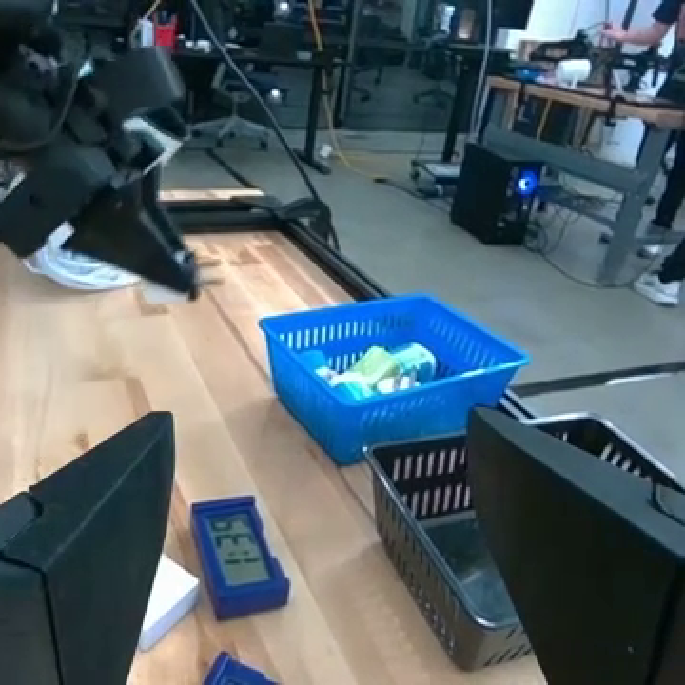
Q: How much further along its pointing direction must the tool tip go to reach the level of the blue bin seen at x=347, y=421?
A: 22.9 centimetres
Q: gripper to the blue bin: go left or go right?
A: right
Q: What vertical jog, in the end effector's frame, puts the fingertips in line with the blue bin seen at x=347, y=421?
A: down 11.6 centimetres
